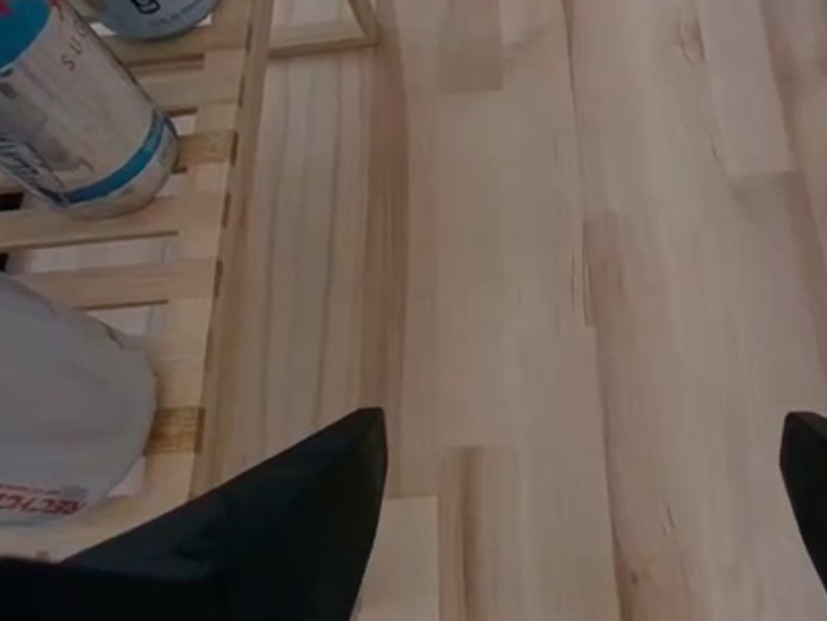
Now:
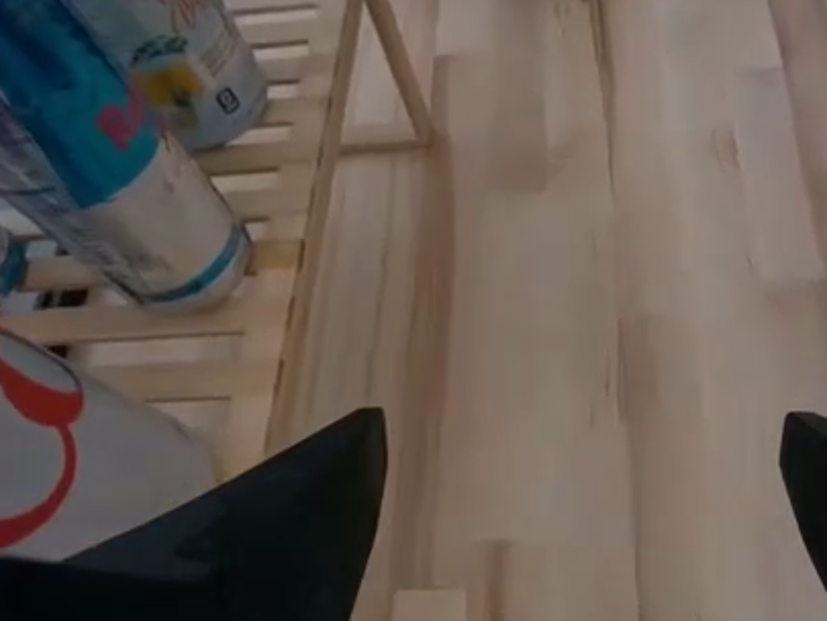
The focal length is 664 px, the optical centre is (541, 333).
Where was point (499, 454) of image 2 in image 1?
[464, 362]
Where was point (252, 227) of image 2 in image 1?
[178, 121]
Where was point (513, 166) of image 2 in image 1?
[468, 63]
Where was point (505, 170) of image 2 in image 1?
[459, 68]
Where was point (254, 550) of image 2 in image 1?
on the gripper
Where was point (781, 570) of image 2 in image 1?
[748, 463]
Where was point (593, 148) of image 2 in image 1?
[552, 41]
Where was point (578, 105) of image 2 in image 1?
out of view
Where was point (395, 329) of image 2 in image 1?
[350, 240]
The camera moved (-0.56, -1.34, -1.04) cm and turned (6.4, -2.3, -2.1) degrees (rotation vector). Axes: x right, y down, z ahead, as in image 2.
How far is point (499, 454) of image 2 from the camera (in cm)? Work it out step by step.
In image 1: (464, 362)
Lens distortion: small
Corrected for the turn = (464, 362) rotated by (-6.4, 2.3, 2.1) degrees = (488, 434)
Shift in y = 434 - 454 = -20 px
Pixels from centre = 434 - 333 = 101 px
Depth = (focal length * move down - pixels from centre * move ahead) / shift = (664 * (-1.34) - 101 * (-1.04)) / (-20) = (-889.76 - (-105.04)) / (-20) = -784.72 / (-20) = 39.2 cm
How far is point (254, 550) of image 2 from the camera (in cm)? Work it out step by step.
In image 1: it moves with the camera, so can't triangulate
Estimated depth ≈ 6.4 cm
